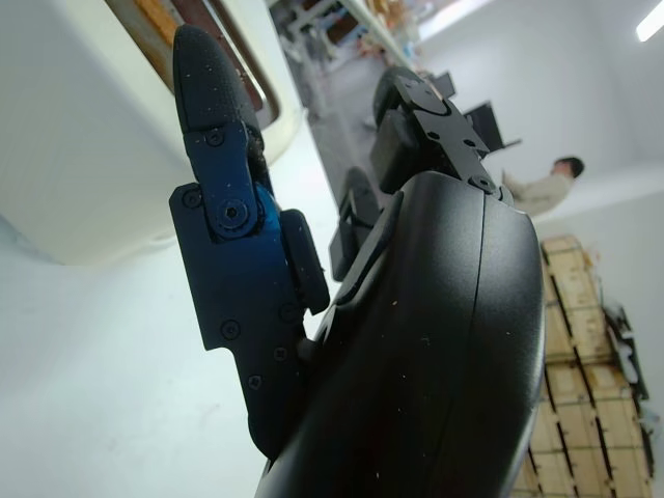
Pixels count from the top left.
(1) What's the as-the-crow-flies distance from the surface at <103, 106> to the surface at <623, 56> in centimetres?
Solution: 399.4
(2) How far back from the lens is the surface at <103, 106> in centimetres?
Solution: 13.3
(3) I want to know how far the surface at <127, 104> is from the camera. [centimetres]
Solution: 13.0
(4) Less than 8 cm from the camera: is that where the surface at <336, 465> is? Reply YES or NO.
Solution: YES
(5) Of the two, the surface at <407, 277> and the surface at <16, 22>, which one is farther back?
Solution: surface at <16, 22>
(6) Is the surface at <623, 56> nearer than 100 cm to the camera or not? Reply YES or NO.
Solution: NO
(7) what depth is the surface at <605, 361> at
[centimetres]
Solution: 217.3
